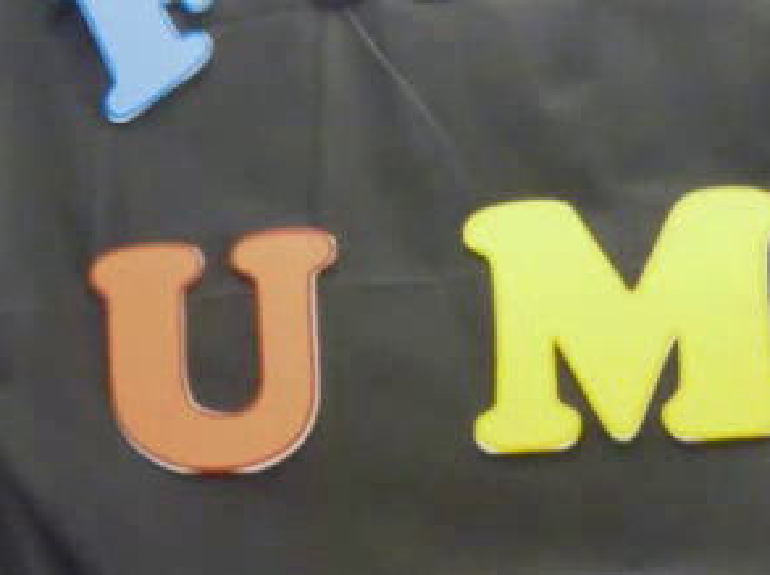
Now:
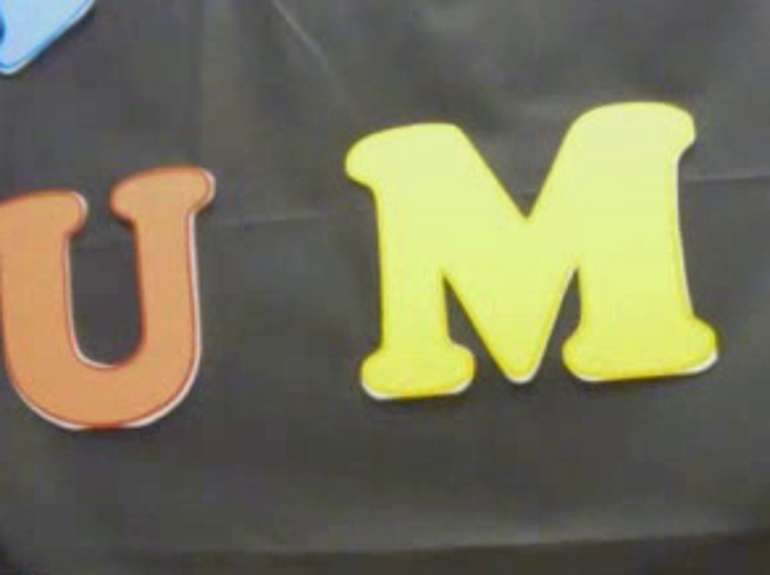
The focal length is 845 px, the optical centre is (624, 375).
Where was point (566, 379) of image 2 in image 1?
[665, 438]
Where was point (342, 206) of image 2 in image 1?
[458, 272]
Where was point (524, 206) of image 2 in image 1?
[629, 279]
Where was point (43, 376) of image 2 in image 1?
[153, 421]
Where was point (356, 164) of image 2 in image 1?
[472, 234]
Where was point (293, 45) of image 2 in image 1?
[410, 116]
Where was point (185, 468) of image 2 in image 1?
[293, 511]
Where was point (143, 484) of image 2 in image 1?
[251, 526]
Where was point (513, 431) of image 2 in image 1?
[613, 484]
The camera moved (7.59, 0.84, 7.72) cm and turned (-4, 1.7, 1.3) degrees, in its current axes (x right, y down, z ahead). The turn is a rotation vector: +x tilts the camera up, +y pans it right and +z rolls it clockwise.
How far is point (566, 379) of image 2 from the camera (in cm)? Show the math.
In image 1: (665, 438)
Lens distortion: too large to triangulate
Estimated depth ≈ 83.0 cm
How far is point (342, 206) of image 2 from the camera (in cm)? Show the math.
In image 1: (458, 272)
Lens distortion: too large to triangulate
Estimated depth ≈ 81.3 cm
